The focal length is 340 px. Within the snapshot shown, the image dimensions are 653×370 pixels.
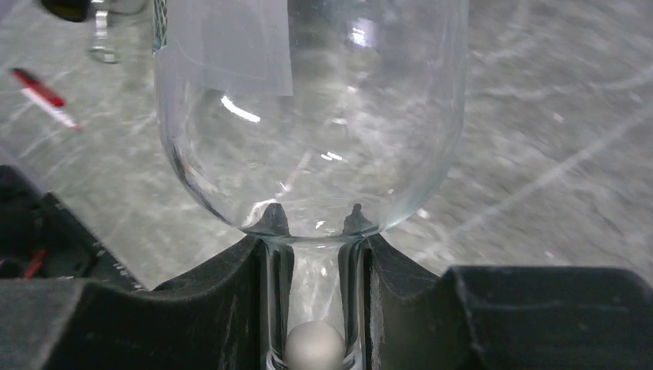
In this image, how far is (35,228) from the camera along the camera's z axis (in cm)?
36.9

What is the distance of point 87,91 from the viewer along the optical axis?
1.336 ft

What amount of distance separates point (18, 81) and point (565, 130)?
64.0cm

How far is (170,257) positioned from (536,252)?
0.336 meters

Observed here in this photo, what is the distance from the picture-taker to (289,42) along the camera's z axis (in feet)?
0.377

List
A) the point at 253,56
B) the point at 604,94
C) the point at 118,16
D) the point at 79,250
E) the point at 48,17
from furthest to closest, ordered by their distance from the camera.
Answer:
the point at 48,17 → the point at 118,16 → the point at 79,250 → the point at 604,94 → the point at 253,56

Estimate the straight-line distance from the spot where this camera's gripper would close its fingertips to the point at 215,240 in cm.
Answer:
21.6

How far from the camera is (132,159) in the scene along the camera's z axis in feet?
1.227

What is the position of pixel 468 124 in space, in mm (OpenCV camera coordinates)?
(116, -50, 283)

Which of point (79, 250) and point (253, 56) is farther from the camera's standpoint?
point (79, 250)

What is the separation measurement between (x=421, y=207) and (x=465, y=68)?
0.124m

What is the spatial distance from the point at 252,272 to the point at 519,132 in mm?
259

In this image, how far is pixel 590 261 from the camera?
0.808ft

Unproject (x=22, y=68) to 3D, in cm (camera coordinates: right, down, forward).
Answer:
(-41.6, -15.5, 44.5)

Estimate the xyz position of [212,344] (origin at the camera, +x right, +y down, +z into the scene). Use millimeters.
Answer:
(-22, 30, 61)

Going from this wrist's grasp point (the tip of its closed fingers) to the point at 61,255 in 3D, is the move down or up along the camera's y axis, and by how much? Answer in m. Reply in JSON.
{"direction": "down", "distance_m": 0.062}

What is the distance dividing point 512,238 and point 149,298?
10.90 inches

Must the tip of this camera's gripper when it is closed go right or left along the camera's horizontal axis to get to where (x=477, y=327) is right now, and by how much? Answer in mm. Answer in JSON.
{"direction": "right", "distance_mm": 20}

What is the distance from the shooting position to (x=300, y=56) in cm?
11.5

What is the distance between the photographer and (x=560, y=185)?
0.848 ft

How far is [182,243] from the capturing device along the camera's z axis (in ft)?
1.118

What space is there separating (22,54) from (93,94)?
15.1 centimetres

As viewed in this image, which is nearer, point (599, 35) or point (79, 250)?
point (599, 35)

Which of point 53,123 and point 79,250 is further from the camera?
point 53,123

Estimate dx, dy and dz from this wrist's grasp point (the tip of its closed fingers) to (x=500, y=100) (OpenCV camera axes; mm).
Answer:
(147, -88, 130)

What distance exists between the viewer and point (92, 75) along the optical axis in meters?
0.409

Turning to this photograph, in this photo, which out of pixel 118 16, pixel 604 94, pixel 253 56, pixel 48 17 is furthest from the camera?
pixel 48 17
